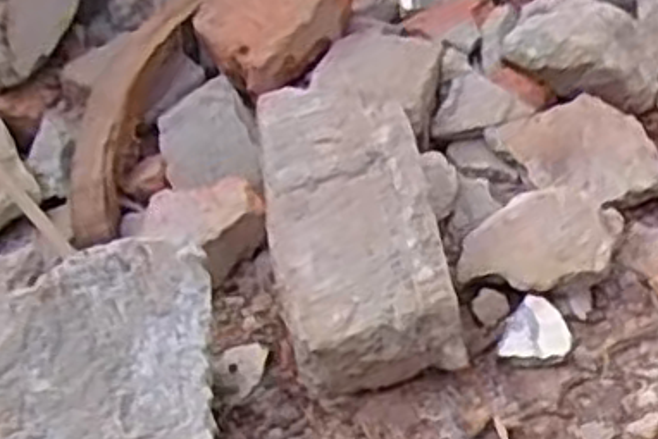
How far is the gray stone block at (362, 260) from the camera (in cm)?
60.1
